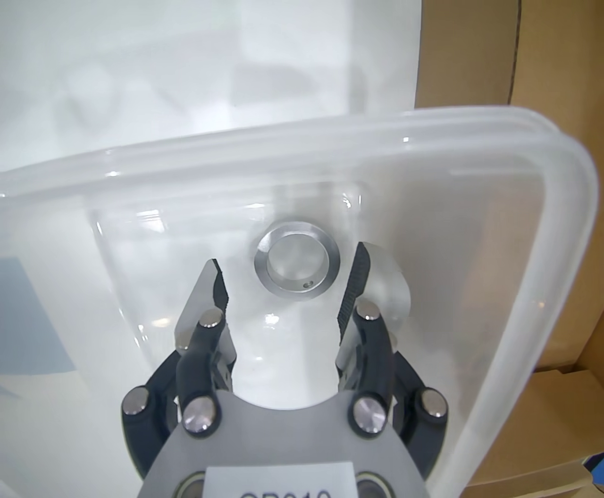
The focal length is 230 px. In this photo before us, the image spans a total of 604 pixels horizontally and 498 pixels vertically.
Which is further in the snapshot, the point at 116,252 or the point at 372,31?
the point at 116,252

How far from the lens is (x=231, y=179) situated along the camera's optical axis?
13.1 cm

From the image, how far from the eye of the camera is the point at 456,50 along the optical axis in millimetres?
76

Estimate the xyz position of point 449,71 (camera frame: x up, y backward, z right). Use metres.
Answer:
(0.066, -0.081, 0.058)

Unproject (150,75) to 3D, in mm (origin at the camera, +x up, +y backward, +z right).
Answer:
(86, -109, -76)

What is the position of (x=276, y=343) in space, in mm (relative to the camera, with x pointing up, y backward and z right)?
(-77, -175, -18)

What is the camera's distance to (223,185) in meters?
0.13

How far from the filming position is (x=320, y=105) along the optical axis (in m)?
0.12

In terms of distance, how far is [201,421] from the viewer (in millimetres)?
53

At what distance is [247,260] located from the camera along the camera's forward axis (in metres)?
0.15

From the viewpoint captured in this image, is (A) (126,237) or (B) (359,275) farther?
(A) (126,237)

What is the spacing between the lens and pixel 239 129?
0.12 meters

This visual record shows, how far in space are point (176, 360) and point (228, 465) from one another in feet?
0.14

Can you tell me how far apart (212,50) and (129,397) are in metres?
0.15

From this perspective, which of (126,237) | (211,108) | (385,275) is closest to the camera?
(385,275)

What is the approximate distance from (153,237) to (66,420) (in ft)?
0.73

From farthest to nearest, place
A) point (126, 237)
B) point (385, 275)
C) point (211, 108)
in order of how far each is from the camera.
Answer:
point (126, 237), point (211, 108), point (385, 275)

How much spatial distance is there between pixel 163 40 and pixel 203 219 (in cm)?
9.4

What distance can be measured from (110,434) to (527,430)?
36.7 cm

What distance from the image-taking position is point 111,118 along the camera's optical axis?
0.11 m

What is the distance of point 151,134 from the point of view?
0.12 m

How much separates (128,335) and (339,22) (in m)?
0.24

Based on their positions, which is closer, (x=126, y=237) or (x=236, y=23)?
(x=236, y=23)
